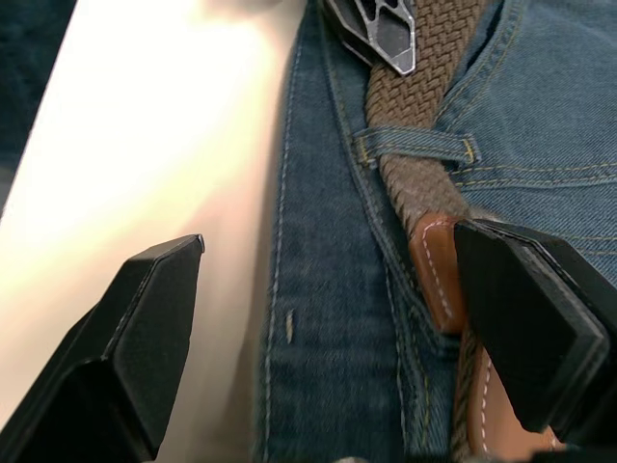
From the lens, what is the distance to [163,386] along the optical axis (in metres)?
0.072

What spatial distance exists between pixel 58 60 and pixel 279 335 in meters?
0.131

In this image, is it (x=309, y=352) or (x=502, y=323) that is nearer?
(x=502, y=323)

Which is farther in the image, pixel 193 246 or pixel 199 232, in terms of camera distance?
pixel 199 232

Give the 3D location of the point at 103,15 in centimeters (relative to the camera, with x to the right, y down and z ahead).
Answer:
(-8.1, -8.3, 15.0)

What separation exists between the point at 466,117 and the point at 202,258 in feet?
0.363

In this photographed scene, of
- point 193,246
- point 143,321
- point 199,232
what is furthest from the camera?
point 199,232

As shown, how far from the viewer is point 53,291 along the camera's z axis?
0.369ft

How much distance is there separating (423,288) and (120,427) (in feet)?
0.247

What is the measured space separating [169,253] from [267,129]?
0.074 metres

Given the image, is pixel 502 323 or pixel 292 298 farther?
pixel 292 298

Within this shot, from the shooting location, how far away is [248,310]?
117 mm

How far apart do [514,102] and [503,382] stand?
0.120m

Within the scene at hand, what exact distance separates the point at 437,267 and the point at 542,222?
0.058 metres

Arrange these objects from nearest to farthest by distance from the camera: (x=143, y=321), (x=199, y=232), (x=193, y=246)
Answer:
(x=143, y=321)
(x=193, y=246)
(x=199, y=232)

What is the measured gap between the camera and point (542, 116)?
0.494 ft

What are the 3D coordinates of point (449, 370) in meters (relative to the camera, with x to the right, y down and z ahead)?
(0.035, 0.036, 0.093)

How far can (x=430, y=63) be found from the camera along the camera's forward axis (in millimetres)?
140

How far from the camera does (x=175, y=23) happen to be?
15.3cm

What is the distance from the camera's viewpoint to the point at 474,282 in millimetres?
87

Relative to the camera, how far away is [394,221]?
0.117 meters

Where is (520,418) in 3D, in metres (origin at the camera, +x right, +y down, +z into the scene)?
(0.040, 0.036, 0.069)

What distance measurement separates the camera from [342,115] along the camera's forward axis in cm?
13.6
